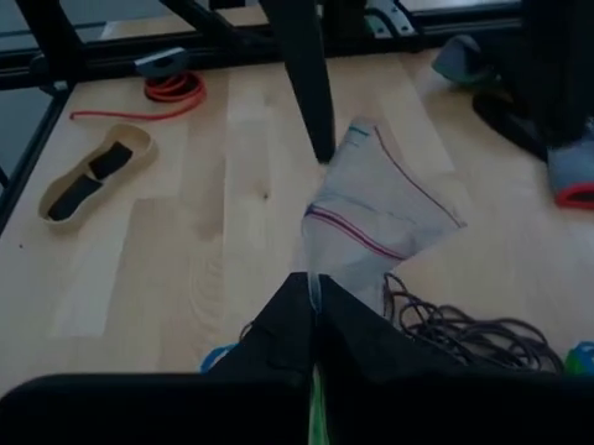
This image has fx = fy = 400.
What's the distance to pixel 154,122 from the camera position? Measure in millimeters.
Depth: 445 mm.
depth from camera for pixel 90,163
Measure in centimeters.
About 37.9 cm from the camera.
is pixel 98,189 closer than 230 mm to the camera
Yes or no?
No.
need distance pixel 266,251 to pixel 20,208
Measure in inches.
About 9.7 in apart.
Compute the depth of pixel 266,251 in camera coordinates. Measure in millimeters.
Estimated at 326 mm.
